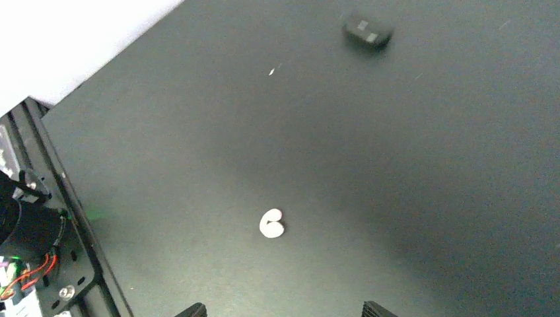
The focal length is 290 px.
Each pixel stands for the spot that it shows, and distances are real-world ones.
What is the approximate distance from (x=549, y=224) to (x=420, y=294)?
0.402 feet

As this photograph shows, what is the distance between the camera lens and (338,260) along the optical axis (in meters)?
0.27

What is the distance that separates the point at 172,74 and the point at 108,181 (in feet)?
0.61

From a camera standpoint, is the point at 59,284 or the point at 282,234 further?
the point at 59,284

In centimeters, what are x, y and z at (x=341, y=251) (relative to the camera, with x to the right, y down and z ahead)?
(6.1, 8.7, 27.1)

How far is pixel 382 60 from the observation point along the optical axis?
1.156ft

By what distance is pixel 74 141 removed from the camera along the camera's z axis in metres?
0.44

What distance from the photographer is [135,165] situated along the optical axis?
386 millimetres

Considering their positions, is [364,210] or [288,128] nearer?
[364,210]

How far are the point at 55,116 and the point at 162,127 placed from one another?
22.8 centimetres

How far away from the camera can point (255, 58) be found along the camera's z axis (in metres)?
0.41

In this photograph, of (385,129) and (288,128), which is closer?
(385,129)

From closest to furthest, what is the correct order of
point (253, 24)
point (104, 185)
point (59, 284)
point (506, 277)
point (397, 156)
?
1. point (506, 277)
2. point (397, 156)
3. point (59, 284)
4. point (104, 185)
5. point (253, 24)

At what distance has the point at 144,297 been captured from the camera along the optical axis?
302mm

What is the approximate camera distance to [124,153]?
400 millimetres

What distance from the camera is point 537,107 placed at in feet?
0.92

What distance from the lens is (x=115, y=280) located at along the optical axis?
0.32 meters

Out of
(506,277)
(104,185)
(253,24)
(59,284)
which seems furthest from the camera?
(253,24)

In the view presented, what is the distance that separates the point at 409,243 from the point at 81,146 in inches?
18.16

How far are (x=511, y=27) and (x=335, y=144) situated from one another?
245 mm

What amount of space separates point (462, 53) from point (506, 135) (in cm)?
11.3

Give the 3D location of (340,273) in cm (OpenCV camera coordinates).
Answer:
(5.9, 10.5, 26.3)

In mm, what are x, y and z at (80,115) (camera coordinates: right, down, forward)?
(-320, -71, 463)
